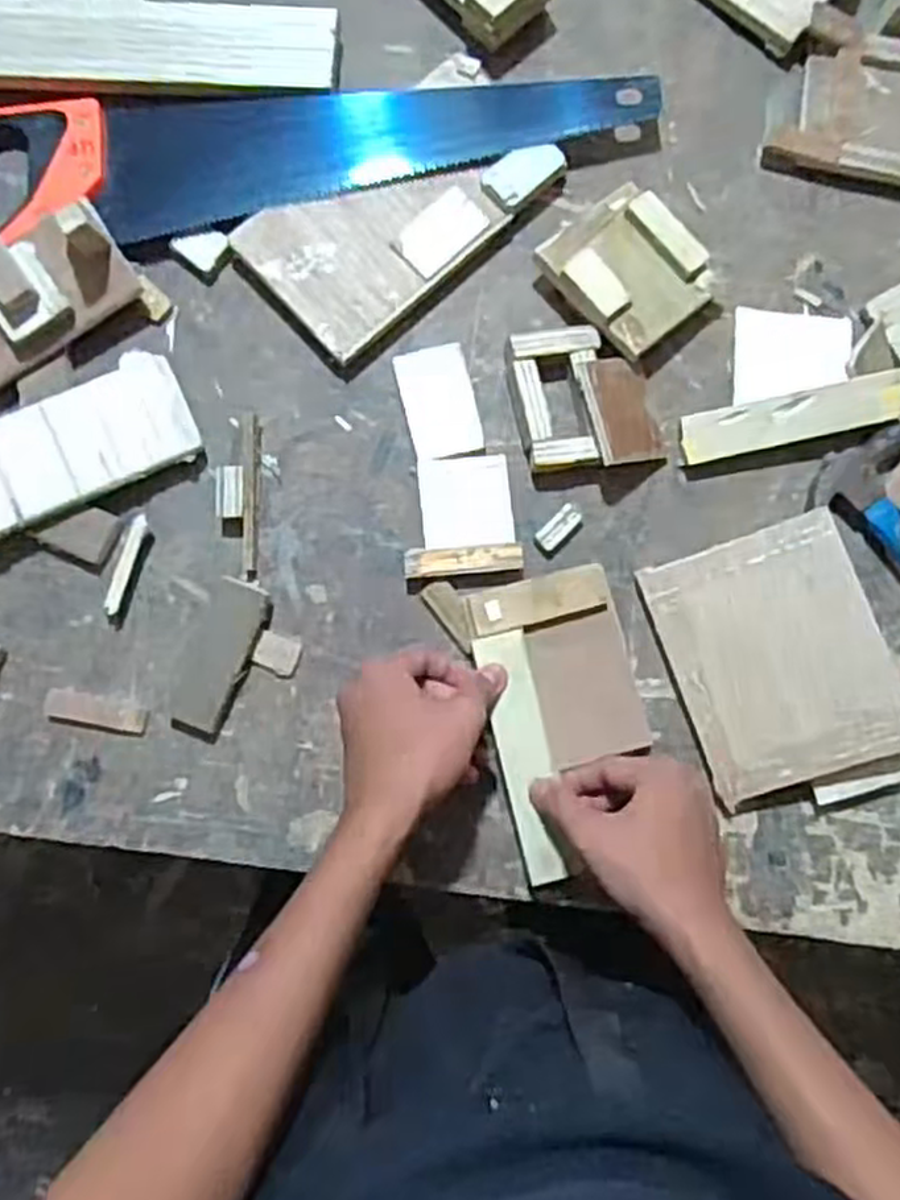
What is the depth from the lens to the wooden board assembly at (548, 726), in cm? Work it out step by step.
Edges: (495, 587), (567, 877)
Real size parallel to the image plane: about 19.4 cm
Apparent size = sqrt((567 - 495)^2 + (877 - 587)^2) = 299 px
Focal length: about 950 px
Distance = focal length * real size / apparent size = 950 * 19.4 / 299 = 61.6 cm
